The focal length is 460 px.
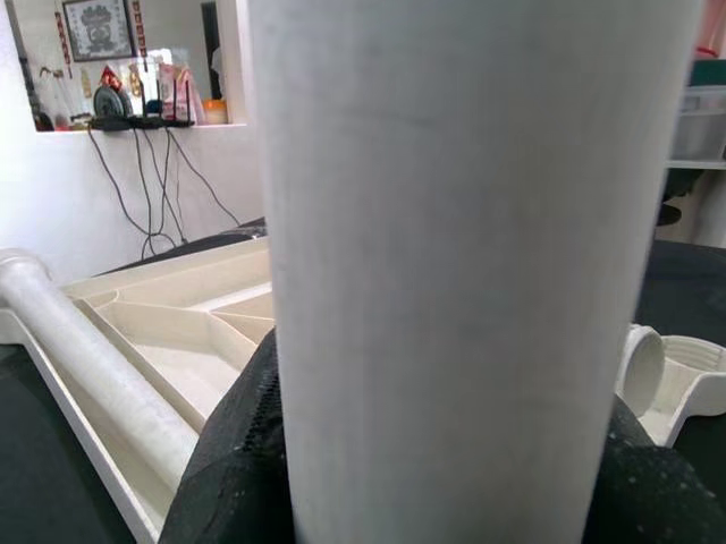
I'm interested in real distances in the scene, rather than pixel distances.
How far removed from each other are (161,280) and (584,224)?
0.44m

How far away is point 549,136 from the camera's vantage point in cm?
4.5

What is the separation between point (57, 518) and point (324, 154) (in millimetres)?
256

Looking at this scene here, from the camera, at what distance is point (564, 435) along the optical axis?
59 millimetres

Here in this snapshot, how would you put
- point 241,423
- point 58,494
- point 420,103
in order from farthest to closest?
1. point 58,494
2. point 241,423
3. point 420,103

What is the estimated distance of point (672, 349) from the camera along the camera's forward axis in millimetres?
311

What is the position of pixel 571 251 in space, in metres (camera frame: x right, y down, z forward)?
(0.022, -0.002, 0.049)

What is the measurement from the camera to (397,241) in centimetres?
4.9

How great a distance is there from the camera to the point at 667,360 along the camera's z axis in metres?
0.31

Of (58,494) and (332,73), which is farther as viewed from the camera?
(58,494)

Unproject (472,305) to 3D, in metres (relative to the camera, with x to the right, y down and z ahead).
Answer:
(0.012, 0.004, 0.050)

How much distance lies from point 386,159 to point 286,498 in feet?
0.15

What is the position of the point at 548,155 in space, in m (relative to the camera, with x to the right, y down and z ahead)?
(0.018, -0.011, 0.045)

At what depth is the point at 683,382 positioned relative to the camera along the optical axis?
0.29 metres

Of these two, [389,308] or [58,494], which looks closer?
[389,308]

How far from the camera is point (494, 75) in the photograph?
4.3cm

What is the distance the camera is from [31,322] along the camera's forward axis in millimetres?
314

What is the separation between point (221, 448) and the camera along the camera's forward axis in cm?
6.2

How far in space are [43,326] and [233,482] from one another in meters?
0.31

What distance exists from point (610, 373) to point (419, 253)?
1.25 inches

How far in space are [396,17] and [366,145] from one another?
1.2 cm

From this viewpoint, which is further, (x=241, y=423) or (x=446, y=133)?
(x=241, y=423)

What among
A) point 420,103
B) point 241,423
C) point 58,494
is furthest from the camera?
point 58,494
